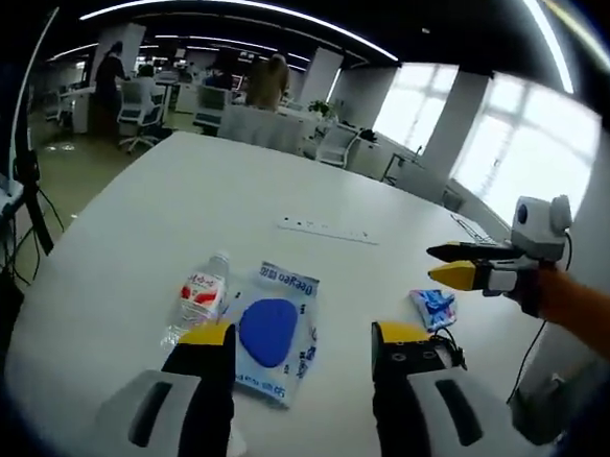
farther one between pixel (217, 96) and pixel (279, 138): pixel (217, 96)
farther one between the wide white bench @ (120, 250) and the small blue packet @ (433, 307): the small blue packet
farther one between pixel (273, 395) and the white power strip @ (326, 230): the white power strip @ (326, 230)
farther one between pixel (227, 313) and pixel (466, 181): pixel (466, 181)
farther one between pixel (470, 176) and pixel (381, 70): pixel (381, 70)
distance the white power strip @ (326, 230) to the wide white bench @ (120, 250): 463mm
